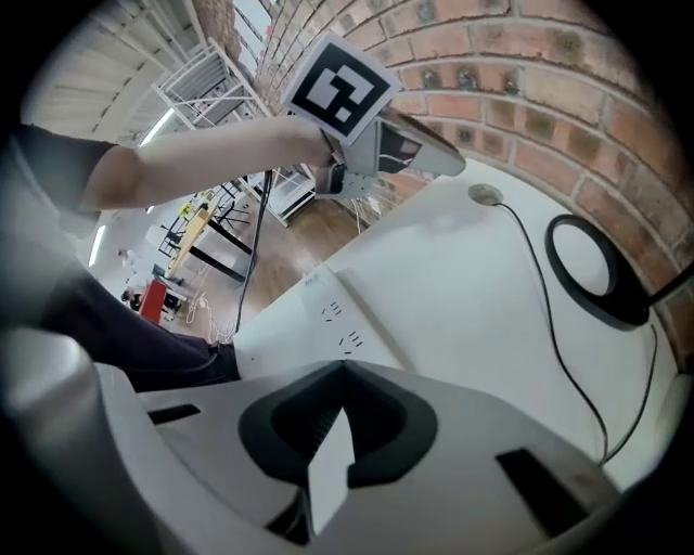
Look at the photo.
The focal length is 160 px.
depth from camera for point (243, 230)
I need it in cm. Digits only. 231.6
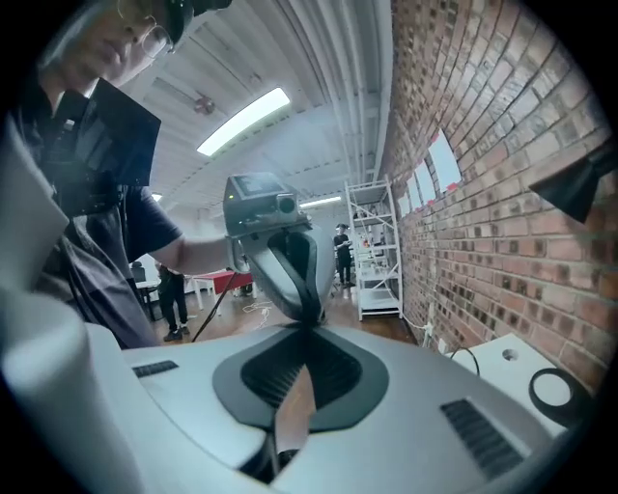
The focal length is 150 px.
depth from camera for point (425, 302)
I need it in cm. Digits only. 98.1
